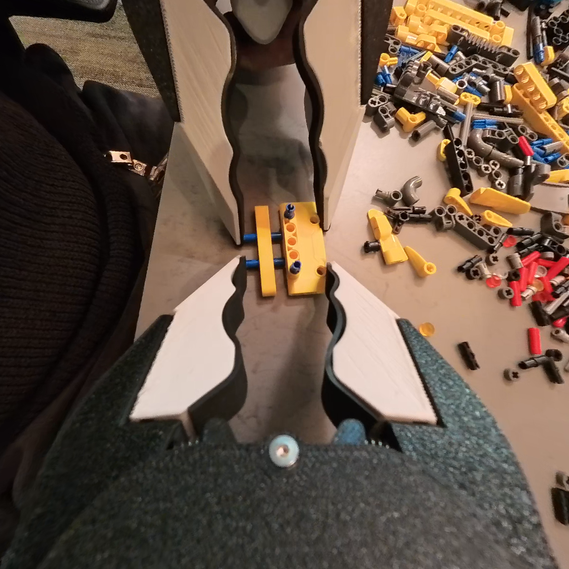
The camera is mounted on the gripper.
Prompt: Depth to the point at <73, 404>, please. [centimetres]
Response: 20.8cm.

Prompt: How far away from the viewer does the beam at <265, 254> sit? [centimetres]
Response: 15.1cm.

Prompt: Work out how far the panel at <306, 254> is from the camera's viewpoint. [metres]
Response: 0.152m.

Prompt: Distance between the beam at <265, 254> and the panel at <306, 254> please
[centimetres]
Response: 2.4cm.

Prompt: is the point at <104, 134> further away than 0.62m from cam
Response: Nope.

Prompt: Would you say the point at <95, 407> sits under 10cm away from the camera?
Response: Yep.

